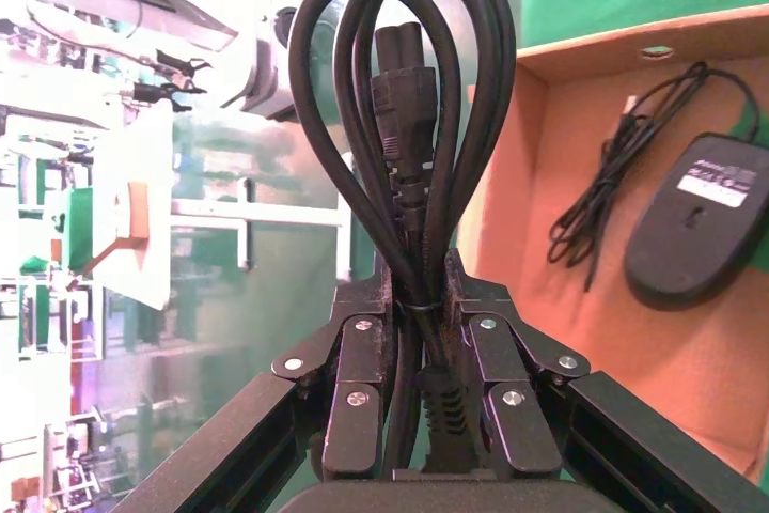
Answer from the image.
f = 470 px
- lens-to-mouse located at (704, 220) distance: 0.262 m
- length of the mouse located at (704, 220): 0.106 m
